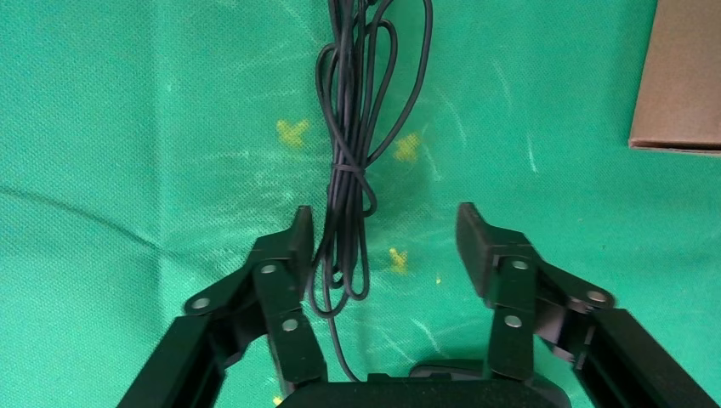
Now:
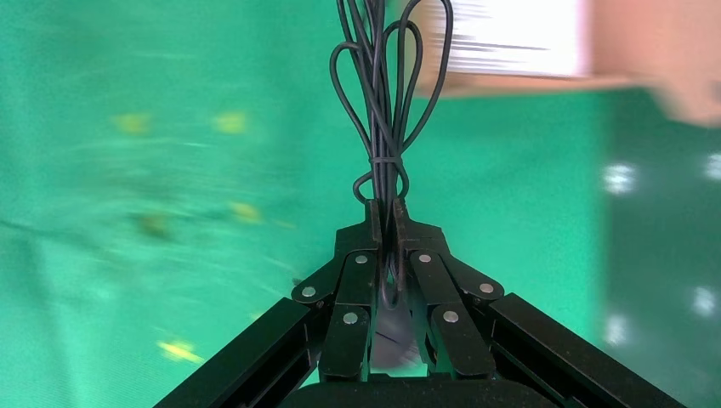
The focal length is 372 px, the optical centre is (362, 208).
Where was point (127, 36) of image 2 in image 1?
[309, 26]
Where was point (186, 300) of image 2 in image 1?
hidden
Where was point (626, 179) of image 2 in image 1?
out of view
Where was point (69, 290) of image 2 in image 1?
hidden
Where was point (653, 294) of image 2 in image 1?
out of view
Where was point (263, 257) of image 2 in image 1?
[410, 318]
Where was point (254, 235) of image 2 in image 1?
[405, 291]
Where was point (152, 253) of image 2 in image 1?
hidden
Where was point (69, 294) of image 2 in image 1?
hidden
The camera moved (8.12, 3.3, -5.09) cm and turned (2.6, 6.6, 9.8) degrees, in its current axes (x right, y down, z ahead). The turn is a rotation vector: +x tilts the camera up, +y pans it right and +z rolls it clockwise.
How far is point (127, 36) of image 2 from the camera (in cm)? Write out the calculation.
In image 1: (309, 26)
Lens distortion: small
Without the rotation = (309, 26) rotated by (-2.6, -6.6, -9.8) degrees = (237, 57)
Parallax in x = 237 - 127 = 110 px
Pixels from centre = 237 - 362 = -125 px
Depth = (focal length * move right - pixels from centre * move ahead) / parallax = (372 * 8.12 - (-125) * (-5.09)) / 110 = (3020.64 - 636.25) / 110 = 2384.39 / 110 = 21.7 cm
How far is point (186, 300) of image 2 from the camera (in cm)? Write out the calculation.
In image 1: hidden, so can't triangulate
Depth by eye ~ 24.1 cm
